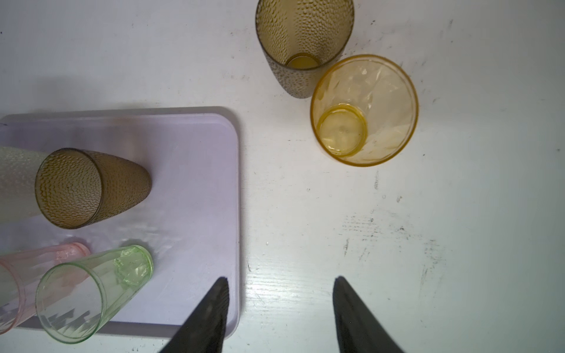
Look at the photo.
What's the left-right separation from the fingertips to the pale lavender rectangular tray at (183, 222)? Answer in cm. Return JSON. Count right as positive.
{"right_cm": -12.7}
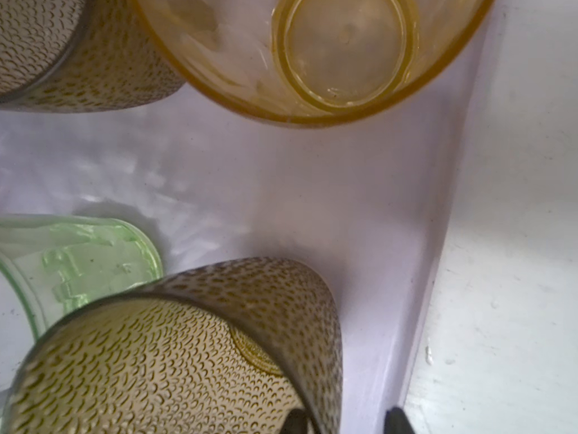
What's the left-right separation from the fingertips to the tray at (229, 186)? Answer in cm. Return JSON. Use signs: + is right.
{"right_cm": -5.2}
